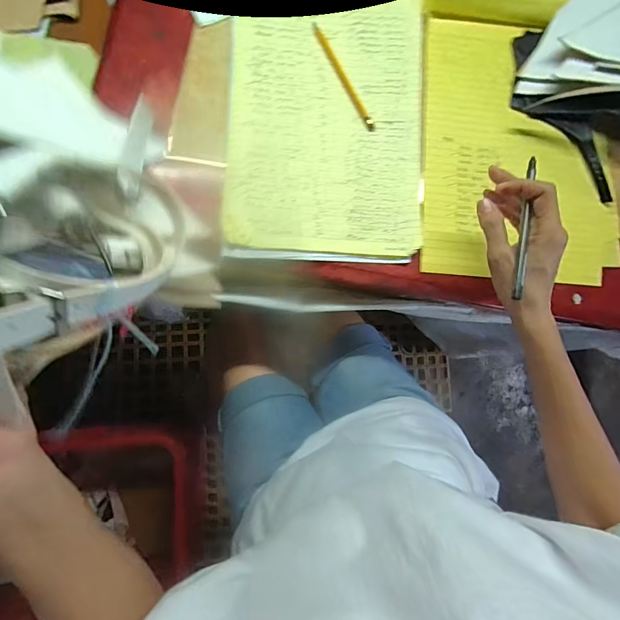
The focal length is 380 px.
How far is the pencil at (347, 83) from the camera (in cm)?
45.1
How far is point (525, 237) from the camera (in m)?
0.340
